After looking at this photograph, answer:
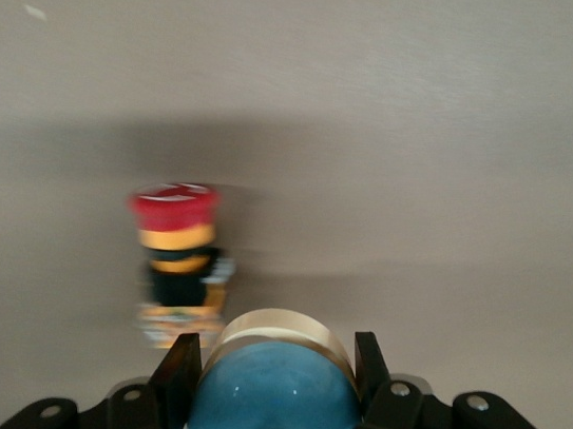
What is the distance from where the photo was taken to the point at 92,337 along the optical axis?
0.767 ft

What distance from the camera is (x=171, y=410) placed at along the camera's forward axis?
0.408 ft

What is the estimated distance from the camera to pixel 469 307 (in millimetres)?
223

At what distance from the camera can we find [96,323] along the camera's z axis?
0.23 metres

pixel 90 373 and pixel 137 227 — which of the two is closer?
pixel 137 227

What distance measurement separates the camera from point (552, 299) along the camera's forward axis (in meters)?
0.22

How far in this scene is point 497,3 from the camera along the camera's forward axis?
0.18m

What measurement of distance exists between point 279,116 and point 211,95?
3.4 cm

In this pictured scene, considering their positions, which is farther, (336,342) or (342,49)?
(342,49)

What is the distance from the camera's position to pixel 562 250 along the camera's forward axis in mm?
213

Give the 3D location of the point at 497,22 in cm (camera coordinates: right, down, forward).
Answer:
(10.1, -9.2, 18.6)

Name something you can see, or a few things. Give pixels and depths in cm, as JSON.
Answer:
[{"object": "blue bell", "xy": [274, 401], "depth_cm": 12.2}]

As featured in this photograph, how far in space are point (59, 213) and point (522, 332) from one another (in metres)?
0.26

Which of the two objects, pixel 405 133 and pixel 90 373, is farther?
pixel 90 373

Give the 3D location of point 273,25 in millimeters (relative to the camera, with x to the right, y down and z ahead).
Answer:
(-6, -89, 190)

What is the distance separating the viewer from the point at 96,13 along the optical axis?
19.1 centimetres

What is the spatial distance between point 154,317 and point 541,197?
20.5cm

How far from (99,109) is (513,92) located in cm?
20.4
